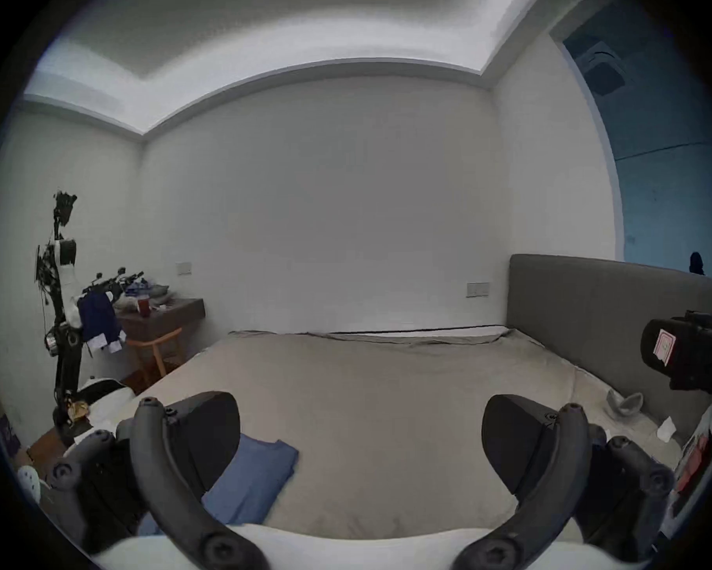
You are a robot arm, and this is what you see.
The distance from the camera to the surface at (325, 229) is 4.4 feet.
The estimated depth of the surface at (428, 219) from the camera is 4.3 feet.
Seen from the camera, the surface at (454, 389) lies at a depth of 2.4 feet.
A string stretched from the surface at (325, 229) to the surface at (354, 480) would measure 4.1 feet.
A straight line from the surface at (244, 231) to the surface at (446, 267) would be 4.5 feet long.
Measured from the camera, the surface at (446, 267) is 4.4 feet away.
